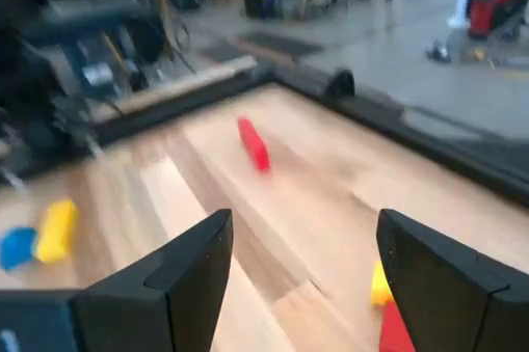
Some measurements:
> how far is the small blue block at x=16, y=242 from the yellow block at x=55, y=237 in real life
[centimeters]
3.9
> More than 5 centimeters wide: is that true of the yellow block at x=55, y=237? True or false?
false
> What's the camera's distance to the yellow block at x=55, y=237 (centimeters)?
33.6
